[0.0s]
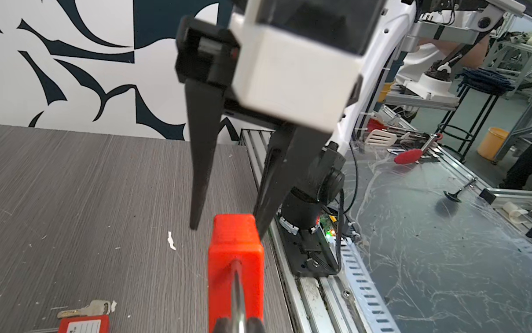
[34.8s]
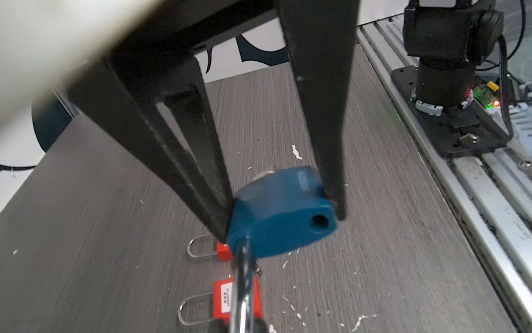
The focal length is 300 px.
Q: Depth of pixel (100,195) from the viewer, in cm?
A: 47.5
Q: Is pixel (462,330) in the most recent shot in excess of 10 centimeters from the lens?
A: Yes
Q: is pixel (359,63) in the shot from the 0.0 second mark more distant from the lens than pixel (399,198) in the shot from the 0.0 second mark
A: No
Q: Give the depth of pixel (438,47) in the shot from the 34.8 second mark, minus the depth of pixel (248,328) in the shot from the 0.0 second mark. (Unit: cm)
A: 27.5
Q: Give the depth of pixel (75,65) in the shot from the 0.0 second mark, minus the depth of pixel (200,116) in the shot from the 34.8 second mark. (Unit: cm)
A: 45.2
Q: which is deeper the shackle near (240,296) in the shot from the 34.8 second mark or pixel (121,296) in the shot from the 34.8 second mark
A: pixel (121,296) in the shot from the 34.8 second mark
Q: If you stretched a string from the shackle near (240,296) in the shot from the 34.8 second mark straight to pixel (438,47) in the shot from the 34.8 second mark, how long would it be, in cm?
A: 37.8
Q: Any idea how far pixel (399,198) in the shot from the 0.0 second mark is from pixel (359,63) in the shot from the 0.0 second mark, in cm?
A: 60.8
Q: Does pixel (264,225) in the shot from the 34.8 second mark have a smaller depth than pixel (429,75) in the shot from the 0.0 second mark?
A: Yes
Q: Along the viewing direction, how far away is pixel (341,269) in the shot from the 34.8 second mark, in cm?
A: 31.0
